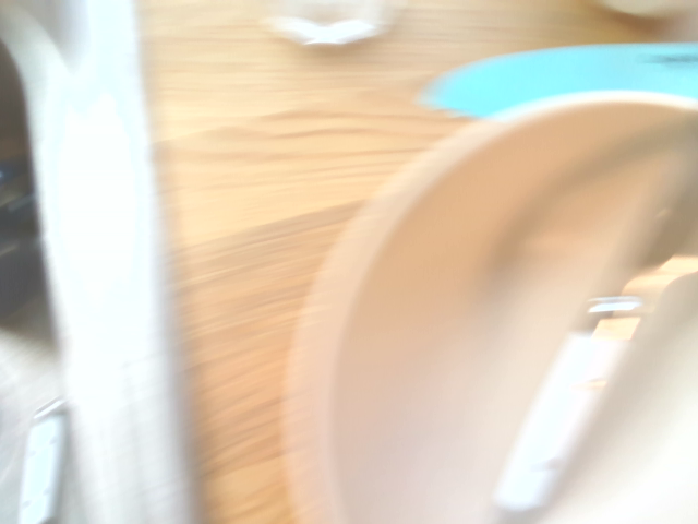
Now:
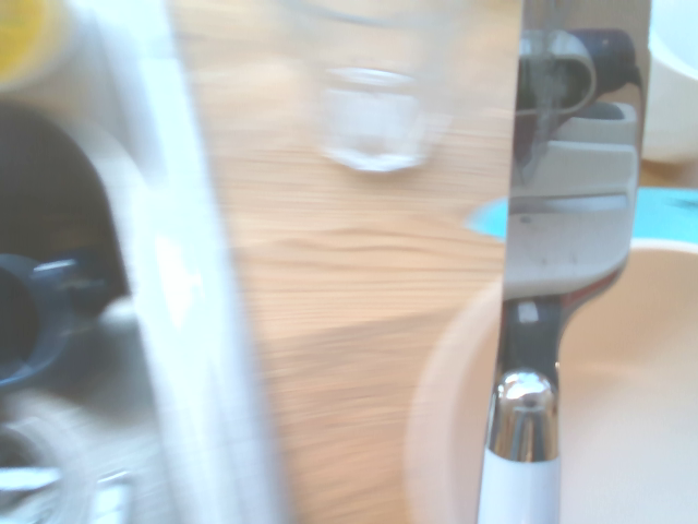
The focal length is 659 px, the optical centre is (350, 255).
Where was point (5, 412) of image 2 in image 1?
out of view
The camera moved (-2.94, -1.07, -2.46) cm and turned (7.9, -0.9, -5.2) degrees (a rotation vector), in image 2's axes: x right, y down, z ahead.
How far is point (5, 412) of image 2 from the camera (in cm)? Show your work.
Same point in image 1: out of view, so can't triangulate
Depth by eye ≈ 49.7 cm
